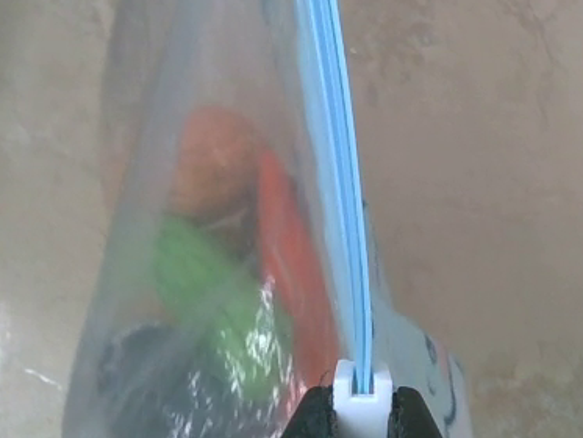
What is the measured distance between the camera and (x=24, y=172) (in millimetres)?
409

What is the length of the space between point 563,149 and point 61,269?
353 mm

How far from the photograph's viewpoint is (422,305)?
380 millimetres

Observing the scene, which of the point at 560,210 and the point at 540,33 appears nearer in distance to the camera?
the point at 560,210

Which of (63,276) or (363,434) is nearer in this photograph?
(363,434)

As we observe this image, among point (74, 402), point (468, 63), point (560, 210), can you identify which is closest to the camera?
point (74, 402)

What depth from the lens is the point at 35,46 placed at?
0.456 metres

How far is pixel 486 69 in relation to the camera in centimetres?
47.1

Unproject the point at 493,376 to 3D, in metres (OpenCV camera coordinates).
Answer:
(0.122, 0.095, 0.362)

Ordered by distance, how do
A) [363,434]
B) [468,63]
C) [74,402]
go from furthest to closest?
1. [468,63]
2. [74,402]
3. [363,434]

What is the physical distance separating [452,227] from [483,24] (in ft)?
0.637

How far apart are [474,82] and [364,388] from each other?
1.376 ft

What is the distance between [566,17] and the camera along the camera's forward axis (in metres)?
0.502

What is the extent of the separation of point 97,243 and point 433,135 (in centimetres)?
23.9

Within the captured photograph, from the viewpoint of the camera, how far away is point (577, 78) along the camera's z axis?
47.2 centimetres

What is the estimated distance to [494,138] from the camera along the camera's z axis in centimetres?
44.1

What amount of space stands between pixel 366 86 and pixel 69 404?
287mm

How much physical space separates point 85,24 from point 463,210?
1.008 feet

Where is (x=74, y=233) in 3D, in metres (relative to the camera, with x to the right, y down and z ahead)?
(-0.132, 0.009, 0.392)

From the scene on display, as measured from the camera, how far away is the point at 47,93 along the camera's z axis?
1.437 feet

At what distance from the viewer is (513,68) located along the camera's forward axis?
473mm

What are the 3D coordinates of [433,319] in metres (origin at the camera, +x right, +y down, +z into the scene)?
(0.089, 0.063, 0.376)
